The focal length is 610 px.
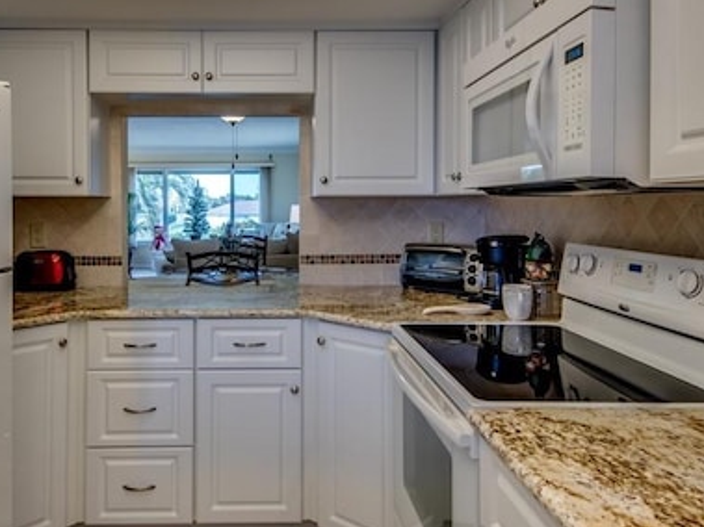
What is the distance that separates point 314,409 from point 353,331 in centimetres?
37

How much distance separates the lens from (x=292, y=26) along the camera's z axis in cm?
250

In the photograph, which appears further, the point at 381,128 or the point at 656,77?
the point at 381,128

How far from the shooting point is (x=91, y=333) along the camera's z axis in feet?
7.17

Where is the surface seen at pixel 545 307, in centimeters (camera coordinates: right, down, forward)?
(64, 15, 210)

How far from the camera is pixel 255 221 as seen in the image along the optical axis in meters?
9.84

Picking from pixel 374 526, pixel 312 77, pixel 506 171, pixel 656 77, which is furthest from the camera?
pixel 312 77

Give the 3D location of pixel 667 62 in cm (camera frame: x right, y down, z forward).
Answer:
(56, -36, 113)

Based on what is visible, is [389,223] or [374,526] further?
[389,223]

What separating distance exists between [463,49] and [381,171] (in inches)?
22.6

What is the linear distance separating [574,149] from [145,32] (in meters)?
1.90

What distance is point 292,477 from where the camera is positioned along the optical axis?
228cm

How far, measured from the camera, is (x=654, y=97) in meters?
1.17

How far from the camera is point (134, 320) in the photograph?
7.21 feet

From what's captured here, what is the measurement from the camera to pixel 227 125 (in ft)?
24.7

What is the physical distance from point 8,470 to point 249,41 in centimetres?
181

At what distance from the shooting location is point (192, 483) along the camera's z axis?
225 cm

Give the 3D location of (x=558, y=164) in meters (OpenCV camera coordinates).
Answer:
(0.44, -0.21, 1.35)

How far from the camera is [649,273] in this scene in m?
1.53

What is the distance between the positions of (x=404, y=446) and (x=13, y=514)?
135 centimetres

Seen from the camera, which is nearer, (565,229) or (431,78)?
(565,229)

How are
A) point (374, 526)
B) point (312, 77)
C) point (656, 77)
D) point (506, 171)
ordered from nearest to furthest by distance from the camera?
1. point (656, 77)
2. point (506, 171)
3. point (374, 526)
4. point (312, 77)

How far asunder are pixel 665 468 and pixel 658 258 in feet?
2.43
